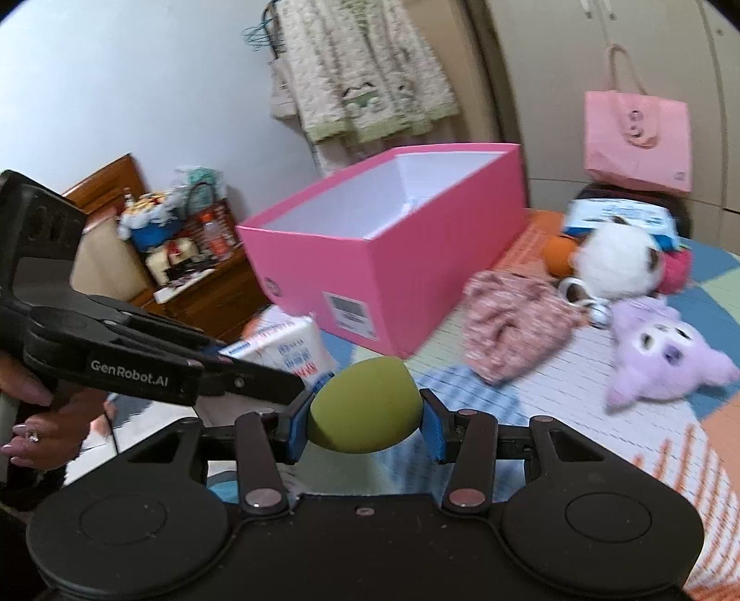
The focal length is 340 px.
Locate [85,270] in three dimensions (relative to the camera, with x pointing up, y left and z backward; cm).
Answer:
(19.0, 104.5, -97.1)

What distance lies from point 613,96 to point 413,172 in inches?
28.23

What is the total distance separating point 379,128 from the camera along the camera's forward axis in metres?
0.955

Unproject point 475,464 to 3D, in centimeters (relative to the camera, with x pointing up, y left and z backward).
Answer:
(-3.2, -2.5, -7.0)

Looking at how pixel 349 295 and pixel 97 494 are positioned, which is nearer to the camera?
pixel 97 494

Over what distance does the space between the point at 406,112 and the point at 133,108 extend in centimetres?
109.7

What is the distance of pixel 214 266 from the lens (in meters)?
1.102

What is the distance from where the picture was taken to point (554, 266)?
0.964ft

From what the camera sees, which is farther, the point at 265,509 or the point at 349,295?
the point at 349,295

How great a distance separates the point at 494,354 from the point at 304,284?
0.177 meters

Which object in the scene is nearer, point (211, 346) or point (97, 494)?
point (97, 494)

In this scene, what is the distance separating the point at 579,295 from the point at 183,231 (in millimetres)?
1321

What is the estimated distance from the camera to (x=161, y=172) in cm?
115.5

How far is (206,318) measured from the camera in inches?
44.53

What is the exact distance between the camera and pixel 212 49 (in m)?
1.051

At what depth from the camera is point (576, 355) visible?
22.6 cm

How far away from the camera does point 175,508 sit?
0.158ft

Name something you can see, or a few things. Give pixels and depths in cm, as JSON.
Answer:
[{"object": "green sponge egg", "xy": [366, 406], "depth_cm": 12.2}]
